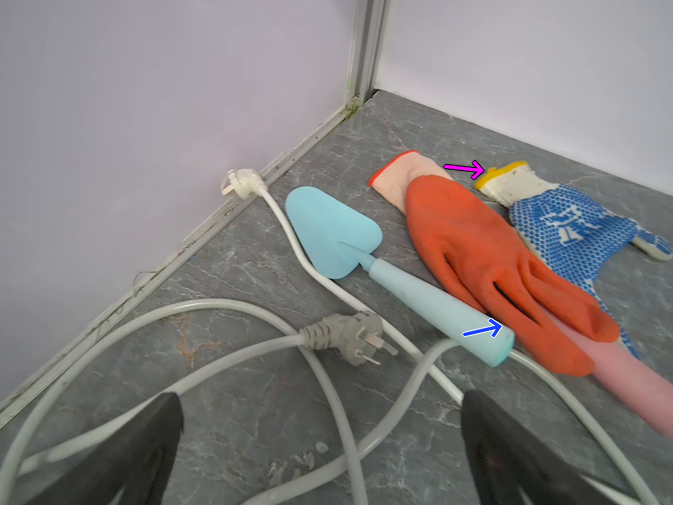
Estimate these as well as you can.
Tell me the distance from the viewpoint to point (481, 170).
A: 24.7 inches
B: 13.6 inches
B
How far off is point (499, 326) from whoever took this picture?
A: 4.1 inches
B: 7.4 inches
B
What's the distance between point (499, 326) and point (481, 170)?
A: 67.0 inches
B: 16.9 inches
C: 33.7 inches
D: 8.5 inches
D
